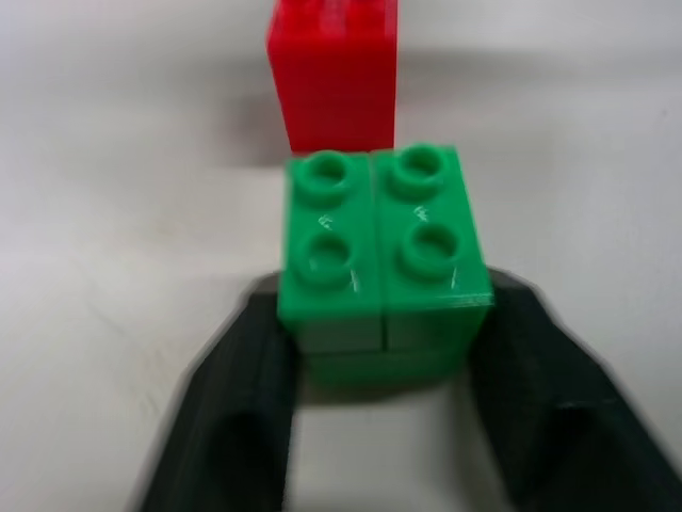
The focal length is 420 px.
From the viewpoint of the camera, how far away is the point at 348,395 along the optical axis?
9.0 centimetres

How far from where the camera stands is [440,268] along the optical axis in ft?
0.22

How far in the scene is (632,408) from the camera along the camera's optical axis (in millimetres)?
62

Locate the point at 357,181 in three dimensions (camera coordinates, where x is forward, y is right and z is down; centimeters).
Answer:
(8.1, 0.3, -1.4)

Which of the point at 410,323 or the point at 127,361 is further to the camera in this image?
the point at 127,361

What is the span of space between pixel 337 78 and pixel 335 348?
6.4 cm

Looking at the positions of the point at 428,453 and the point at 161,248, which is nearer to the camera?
the point at 428,453

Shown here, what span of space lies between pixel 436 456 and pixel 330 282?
0.148 ft

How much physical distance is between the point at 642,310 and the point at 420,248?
0.211 ft

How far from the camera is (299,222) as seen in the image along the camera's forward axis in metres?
0.08

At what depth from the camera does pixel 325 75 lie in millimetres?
100

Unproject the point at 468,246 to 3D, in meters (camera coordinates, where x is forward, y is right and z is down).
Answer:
(0.073, 0.022, -0.002)

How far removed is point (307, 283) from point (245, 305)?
0.02 metres

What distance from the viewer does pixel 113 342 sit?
0.351 ft

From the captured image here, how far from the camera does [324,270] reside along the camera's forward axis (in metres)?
0.07

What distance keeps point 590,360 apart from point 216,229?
9.7 centimetres

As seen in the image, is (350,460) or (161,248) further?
(161,248)

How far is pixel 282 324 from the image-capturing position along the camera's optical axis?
7.2cm

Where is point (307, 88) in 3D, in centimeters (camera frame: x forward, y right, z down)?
(10.4, -0.8, -4.2)

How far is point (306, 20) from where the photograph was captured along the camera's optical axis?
0.10m
